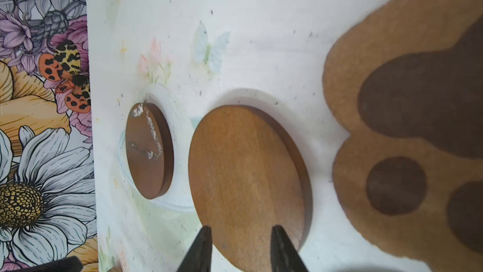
the clean brown disc at 249,177 camera distance - 0.134 m
lateral correction for the clean brown disc at 249,177 - right: 0.007 m
